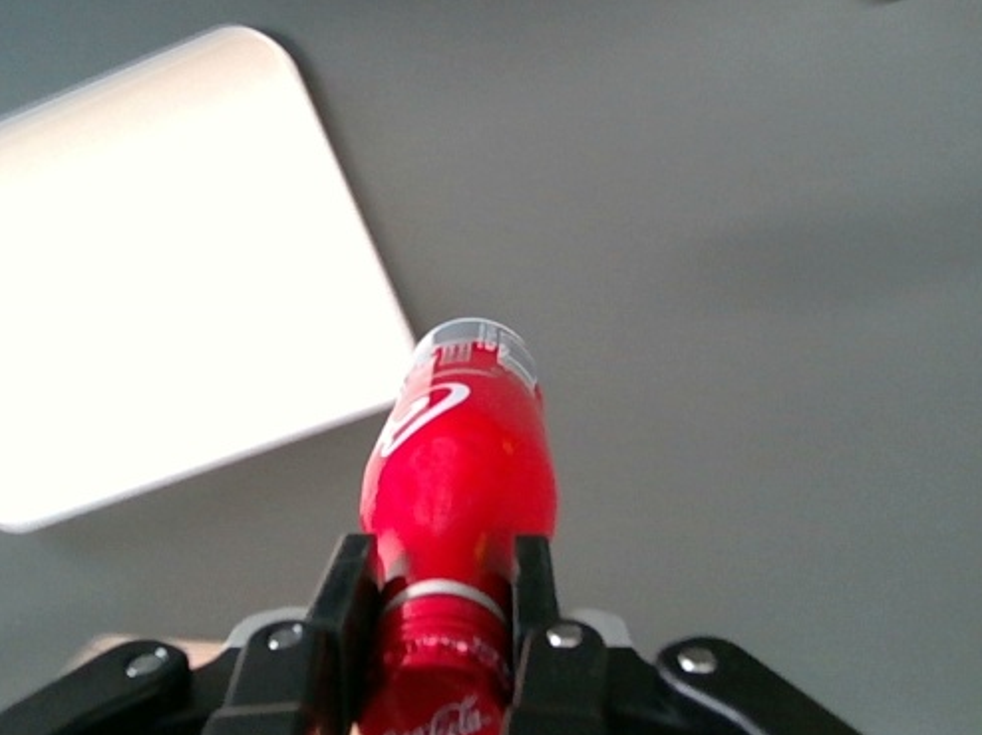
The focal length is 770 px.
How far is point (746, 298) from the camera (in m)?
0.479
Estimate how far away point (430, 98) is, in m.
0.454
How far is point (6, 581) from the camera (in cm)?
55.8
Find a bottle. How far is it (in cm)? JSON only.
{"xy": [456, 471], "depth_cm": 15.4}
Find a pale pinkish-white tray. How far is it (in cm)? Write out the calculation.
Location: (98, 294)
Edge pixels: (35, 105), (188, 476)
Size in pixels = sqrt((188 - 35)^2 + (476 - 105)^2) = 401 px
Physical size: about 25.8 cm
Depth = focal length * physical size / size in pixels = 770 * 25.8 / 401 = 49.5 cm
